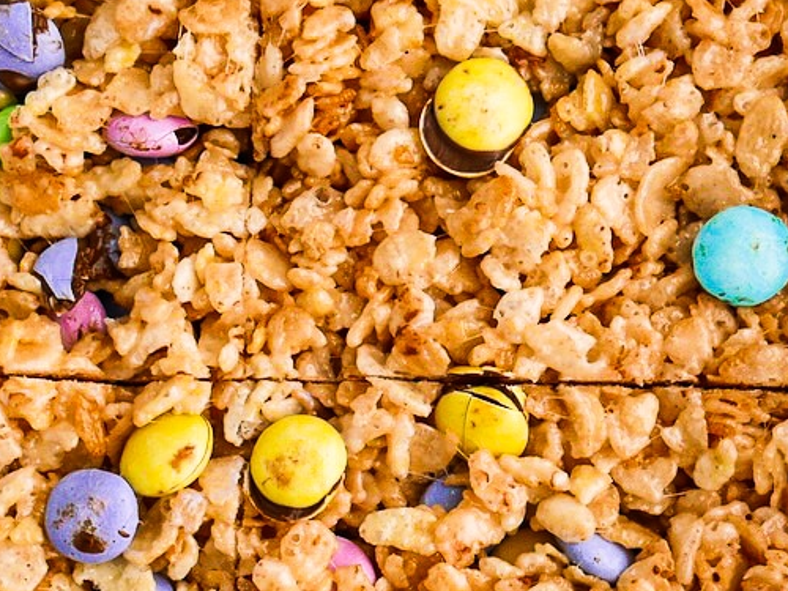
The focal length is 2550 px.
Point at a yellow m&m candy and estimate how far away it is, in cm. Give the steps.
Position in the image: (476, 117)
Opposite edges: (443, 169), (511, 63)
Size in pixels = sqrt((511 - 443)^2 + (169 - 63)^2) = 126 px
Real size: about 1.6 cm
Distance = focal length * real size / size in pixels = 2550 * 1.6 / 126 = 32.4 cm
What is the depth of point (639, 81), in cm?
32.2
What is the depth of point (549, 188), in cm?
32.1
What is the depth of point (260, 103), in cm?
32.2
